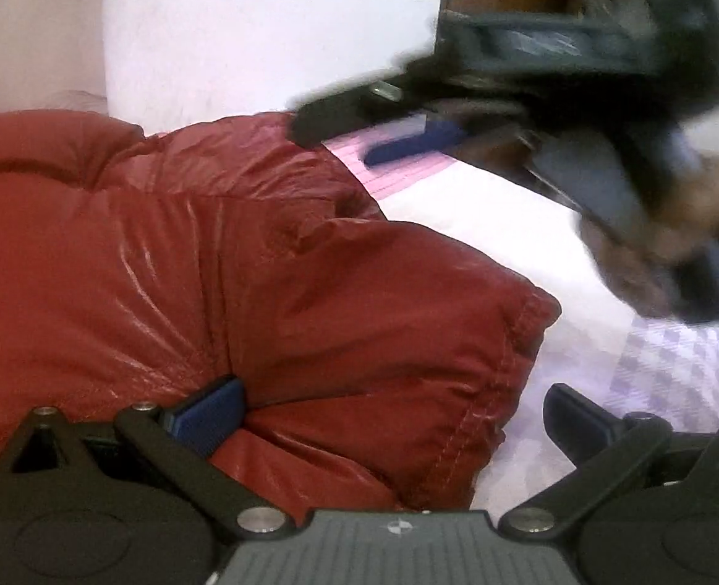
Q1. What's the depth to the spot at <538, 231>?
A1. About 0.390 metres from the camera.

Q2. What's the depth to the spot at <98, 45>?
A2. About 0.399 metres from the camera.

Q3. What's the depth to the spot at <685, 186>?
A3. About 0.142 metres from the camera.

